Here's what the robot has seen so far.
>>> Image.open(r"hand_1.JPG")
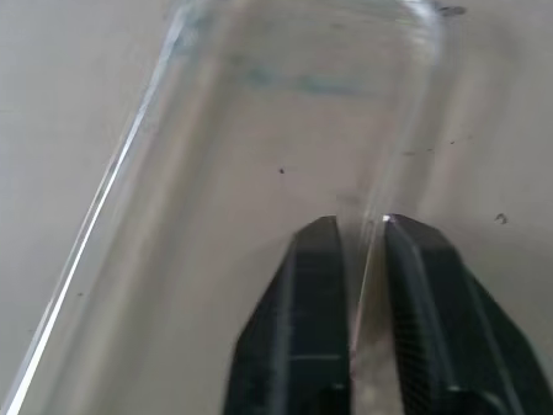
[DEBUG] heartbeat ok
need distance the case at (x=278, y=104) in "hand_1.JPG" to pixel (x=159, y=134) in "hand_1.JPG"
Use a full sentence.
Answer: As the crow flies, the case at (x=278, y=104) in "hand_1.JPG" to pixel (x=159, y=134) in "hand_1.JPG" is 2.8 cm.
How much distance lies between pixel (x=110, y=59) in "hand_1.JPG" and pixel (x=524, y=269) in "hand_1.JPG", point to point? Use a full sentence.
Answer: Taking depth into account, pixel (x=110, y=59) in "hand_1.JPG" and pixel (x=524, y=269) in "hand_1.JPG" are 10.7 cm apart.
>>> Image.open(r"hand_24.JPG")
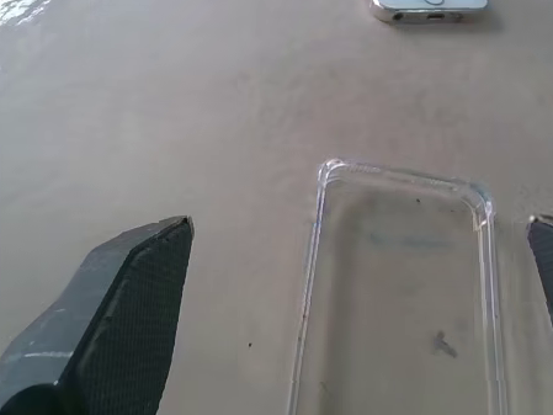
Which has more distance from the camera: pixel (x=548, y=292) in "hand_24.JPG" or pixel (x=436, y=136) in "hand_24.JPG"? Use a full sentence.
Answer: From the camera's viewpoint, the farther of pixel (x=436, y=136) in "hand_24.JPG" and pixel (x=548, y=292) in "hand_24.JPG" is pixel (x=436, y=136) in "hand_24.JPG".
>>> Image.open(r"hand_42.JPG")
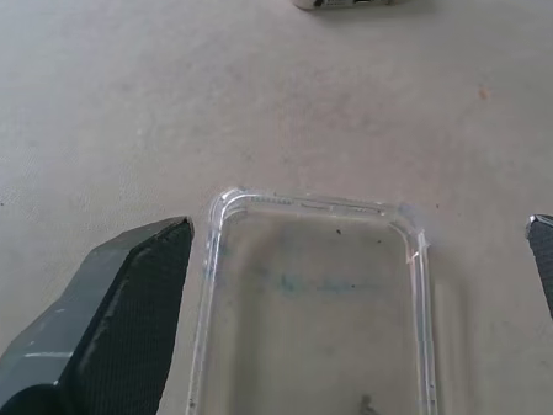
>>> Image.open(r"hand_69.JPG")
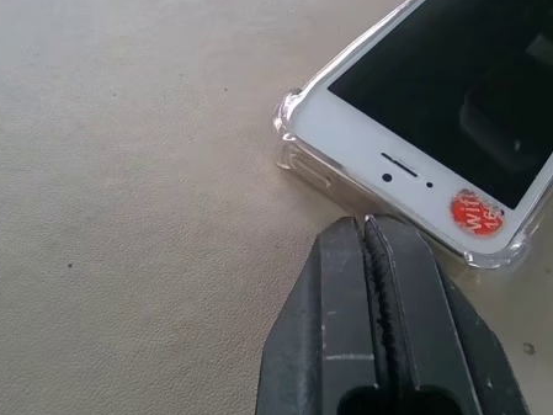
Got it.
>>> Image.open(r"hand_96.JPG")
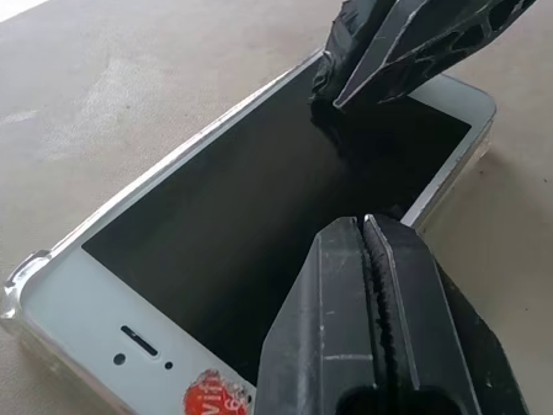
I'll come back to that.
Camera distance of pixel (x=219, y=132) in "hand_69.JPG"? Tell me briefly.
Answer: Measured from the camera, pixel (x=219, y=132) in "hand_69.JPG" is 11.9 cm away.
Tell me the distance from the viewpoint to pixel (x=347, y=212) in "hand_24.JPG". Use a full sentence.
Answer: The estimated depth of pixel (x=347, y=212) in "hand_24.JPG" from the camera is 16.1 cm.
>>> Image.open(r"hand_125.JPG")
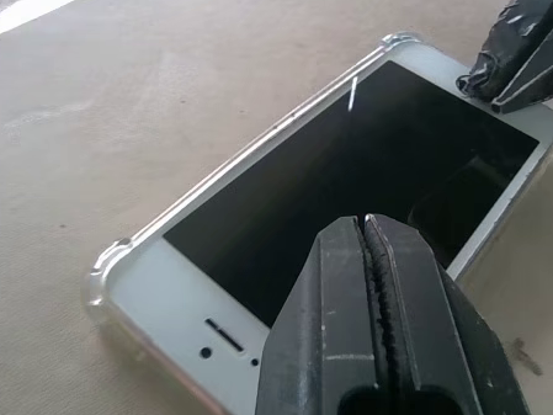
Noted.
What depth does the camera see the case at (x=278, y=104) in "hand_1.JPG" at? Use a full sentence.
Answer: The distance from the camera to the case at (x=278, y=104) in "hand_1.JPG" is 11.2 cm.
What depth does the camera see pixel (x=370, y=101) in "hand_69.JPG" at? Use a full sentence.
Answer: Relative to the camera, pixel (x=370, y=101) in "hand_69.JPG" sits at a depth of 11.3 cm.
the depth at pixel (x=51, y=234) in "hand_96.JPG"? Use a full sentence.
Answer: The distance between the lens and pixel (x=51, y=234) in "hand_96.JPG" is 11.8 cm.
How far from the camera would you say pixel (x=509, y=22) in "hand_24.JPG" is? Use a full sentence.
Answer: The distance between the lens and pixel (x=509, y=22) in "hand_24.JPG" is 21.7 cm.
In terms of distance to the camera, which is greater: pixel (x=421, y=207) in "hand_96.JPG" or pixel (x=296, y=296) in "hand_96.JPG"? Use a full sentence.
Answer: Given pixel (x=421, y=207) in "hand_96.JPG" and pixel (x=296, y=296) in "hand_96.JPG", the farther one from the lens is pixel (x=421, y=207) in "hand_96.JPG".
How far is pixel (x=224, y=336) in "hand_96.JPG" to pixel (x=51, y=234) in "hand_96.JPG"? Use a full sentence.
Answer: A straight line from pixel (x=224, y=336) in "hand_96.JPG" to pixel (x=51, y=234) in "hand_96.JPG" would be 5.3 cm long.
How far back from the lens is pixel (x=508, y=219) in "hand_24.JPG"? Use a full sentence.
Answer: The camera sees pixel (x=508, y=219) in "hand_24.JPG" at a depth of 15.9 cm.
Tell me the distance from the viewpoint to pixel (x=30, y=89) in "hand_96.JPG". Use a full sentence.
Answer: Seen from the camera, pixel (x=30, y=89) in "hand_96.JPG" lies at a depth of 14.8 cm.
